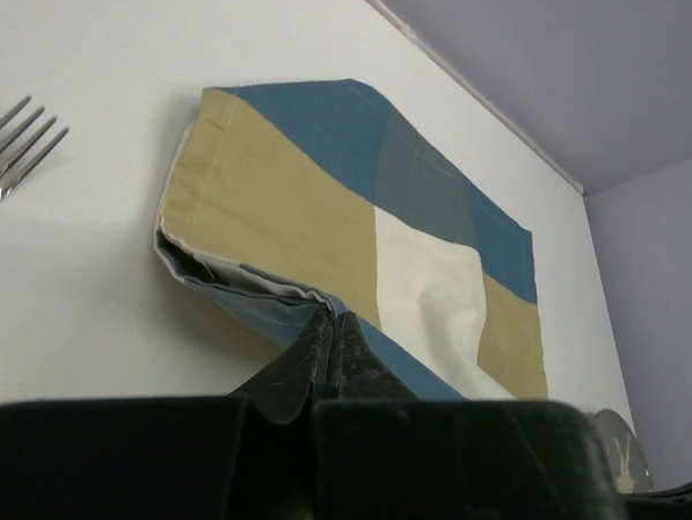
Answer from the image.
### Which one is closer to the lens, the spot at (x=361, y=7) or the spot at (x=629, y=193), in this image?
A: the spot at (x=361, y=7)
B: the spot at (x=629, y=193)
A

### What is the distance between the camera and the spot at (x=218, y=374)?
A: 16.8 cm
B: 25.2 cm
B

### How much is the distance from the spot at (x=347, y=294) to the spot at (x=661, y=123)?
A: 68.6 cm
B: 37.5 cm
A

